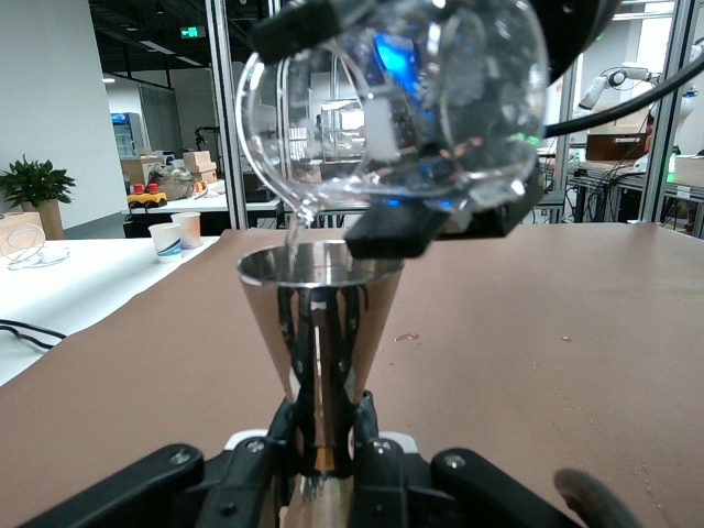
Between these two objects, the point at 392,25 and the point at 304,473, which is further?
the point at 304,473

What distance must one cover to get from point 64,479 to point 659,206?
1.390 metres

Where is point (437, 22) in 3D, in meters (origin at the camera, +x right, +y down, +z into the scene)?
(0.021, -0.062, 0.107)

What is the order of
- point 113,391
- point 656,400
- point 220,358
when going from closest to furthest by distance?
point 656,400
point 113,391
point 220,358

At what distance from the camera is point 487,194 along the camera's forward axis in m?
0.118

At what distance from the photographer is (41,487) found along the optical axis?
0.338 m

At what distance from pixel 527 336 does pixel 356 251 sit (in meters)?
0.505

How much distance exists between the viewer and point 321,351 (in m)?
0.115

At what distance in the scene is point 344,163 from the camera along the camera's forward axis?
12.0 centimetres

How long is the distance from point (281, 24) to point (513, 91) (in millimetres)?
63

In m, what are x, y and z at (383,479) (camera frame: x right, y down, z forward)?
(0.007, 0.049, 0.099)

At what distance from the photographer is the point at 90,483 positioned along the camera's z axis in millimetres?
339

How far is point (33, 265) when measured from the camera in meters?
1.009

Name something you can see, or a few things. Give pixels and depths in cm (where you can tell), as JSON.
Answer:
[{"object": "small silvery goblet", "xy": [319, 307], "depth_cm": 10.9}, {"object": "tiny clear cup", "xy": [410, 97]}]

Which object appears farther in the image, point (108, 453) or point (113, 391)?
point (113, 391)

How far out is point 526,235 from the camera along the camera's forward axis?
1.083m

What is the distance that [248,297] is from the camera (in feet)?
0.386

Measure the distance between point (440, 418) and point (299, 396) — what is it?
0.314 m
